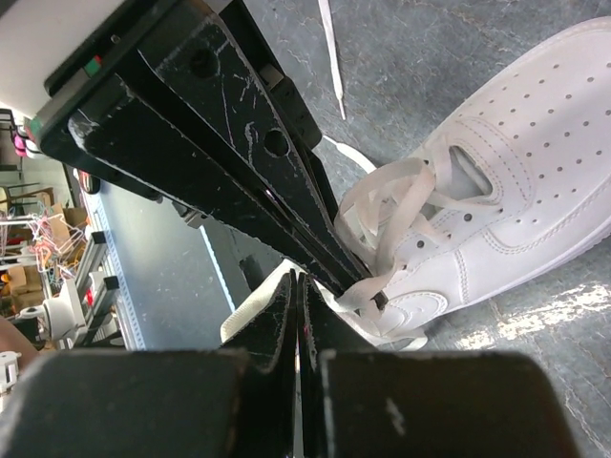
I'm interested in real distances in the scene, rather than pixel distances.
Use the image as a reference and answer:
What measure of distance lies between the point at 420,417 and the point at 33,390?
1.30 inches

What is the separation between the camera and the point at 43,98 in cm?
10.4

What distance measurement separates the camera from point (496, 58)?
0.222 metres

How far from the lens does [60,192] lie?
13.071ft

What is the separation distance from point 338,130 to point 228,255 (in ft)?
0.717

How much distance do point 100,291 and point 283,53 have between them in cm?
67.5

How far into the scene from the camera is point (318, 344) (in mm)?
79

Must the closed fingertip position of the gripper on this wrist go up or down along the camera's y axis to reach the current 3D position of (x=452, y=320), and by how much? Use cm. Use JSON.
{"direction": "down", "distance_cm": 4.3}

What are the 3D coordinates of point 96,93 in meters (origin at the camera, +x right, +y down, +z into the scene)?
(-0.054, -0.036, 0.097)

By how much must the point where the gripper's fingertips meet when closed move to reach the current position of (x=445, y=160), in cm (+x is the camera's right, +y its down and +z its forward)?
(6.9, -5.3, 2.7)

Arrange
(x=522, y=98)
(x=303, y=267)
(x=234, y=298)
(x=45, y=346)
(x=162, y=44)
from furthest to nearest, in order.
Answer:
(x=45, y=346) → (x=234, y=298) → (x=522, y=98) → (x=303, y=267) → (x=162, y=44)

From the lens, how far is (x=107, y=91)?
96 mm

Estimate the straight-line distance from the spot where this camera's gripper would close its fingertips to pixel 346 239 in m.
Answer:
0.029

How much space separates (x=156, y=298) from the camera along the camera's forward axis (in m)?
0.643

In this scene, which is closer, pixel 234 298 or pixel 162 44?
pixel 162 44

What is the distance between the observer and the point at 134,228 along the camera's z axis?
2.242 feet

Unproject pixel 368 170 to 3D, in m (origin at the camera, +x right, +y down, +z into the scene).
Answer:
(0.051, -0.047, 0.298)

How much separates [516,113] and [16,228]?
15.174ft

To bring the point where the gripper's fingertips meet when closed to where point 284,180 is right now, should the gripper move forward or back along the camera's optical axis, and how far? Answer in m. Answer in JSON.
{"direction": "back", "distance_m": 0.023}

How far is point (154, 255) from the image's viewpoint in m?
0.629

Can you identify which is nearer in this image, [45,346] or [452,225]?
[452,225]

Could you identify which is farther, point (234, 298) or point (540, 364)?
point (234, 298)

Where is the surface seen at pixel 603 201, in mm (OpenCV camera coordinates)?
(132, -12, 163)

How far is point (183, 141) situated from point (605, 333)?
0.766 ft

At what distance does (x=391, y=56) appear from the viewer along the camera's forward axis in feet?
0.892

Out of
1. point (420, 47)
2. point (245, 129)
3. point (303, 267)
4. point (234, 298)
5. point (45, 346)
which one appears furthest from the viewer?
point (45, 346)
